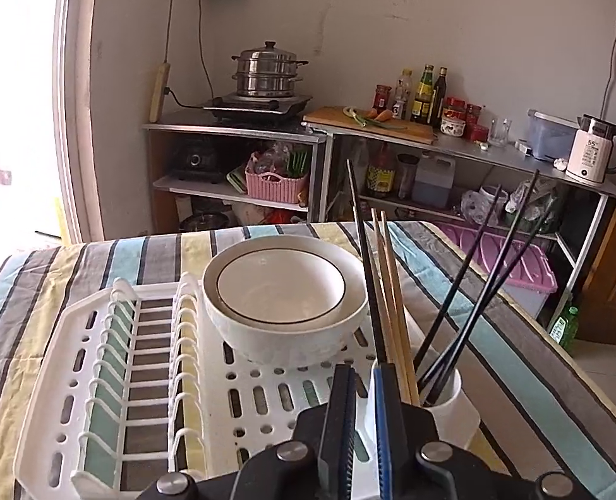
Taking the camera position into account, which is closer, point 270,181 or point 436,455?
point 436,455

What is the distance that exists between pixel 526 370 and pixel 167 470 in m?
0.370

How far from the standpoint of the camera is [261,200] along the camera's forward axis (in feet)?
4.741

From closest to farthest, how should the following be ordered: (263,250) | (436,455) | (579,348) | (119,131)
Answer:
1. (436,455)
2. (263,250)
3. (119,131)
4. (579,348)

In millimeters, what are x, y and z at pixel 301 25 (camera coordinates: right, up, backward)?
(-66, 1005, -1537)

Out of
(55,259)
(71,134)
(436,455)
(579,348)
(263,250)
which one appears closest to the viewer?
(436,455)

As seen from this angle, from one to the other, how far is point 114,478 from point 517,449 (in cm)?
33.8

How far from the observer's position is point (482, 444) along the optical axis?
0.283 m

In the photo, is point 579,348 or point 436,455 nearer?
point 436,455

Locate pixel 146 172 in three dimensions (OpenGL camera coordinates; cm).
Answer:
(-68.2, 32.7, -150.4)

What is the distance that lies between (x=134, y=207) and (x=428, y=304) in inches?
54.04

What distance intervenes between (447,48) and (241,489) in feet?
5.653

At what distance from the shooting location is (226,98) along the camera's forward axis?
1400 millimetres

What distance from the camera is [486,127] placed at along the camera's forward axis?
1441mm

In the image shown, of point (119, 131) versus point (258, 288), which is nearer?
point (258, 288)

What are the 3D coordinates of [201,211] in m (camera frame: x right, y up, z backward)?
(-0.494, 0.177, -1.741)

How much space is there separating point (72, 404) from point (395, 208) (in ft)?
5.120

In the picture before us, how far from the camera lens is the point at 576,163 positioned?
108.9 centimetres

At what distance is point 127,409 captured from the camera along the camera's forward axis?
0.295m

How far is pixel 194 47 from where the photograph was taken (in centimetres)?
151.5

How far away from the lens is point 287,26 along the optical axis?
5.098 feet

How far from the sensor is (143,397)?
0.309 metres

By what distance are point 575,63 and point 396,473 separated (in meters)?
1.835
